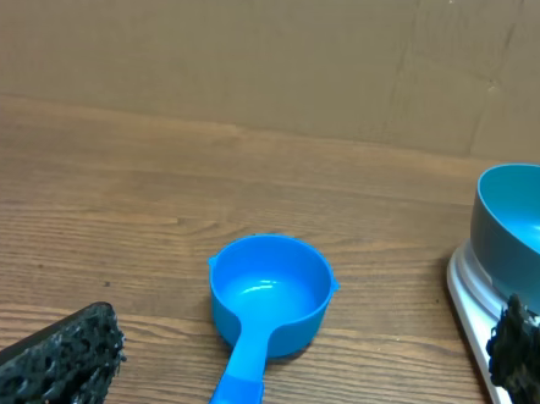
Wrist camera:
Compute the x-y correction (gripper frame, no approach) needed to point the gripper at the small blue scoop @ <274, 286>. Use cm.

Move the gripper 3.3 cm left and 14.0 cm down.

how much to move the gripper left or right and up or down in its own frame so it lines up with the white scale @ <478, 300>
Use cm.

The sideways and vertical offset from the gripper's axis to the white scale @ <478, 300> is 13.1 cm right and 15.1 cm down.

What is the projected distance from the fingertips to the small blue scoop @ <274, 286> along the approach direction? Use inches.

7.0 in more.

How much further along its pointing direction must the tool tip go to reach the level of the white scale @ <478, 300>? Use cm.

That'd be 17.3 cm.

